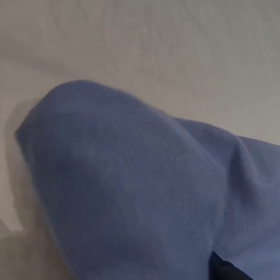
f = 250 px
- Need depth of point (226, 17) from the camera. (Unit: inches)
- It's roughly 9.3 in from the lens.
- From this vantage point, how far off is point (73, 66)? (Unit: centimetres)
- It's 12.2 cm away.
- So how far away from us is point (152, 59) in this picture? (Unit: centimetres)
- Approximately 15.5 cm.
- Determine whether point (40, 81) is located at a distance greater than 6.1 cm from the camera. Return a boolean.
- true
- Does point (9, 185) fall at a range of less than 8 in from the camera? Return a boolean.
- true
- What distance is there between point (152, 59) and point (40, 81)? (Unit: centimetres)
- It's about 7.4 cm.
